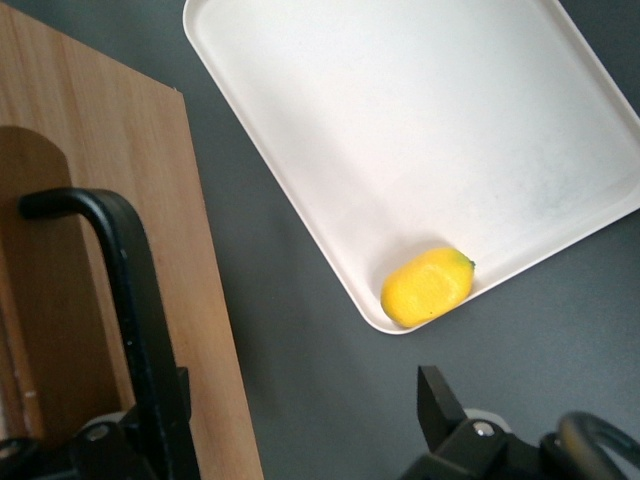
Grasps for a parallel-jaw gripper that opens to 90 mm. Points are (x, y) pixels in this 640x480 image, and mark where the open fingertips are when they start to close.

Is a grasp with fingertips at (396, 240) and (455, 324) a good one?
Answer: Yes

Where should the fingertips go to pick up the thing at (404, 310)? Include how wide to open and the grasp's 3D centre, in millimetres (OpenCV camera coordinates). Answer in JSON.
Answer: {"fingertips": [[404, 247], [449, 316]], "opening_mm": 71, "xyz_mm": [89, 36, 336]}

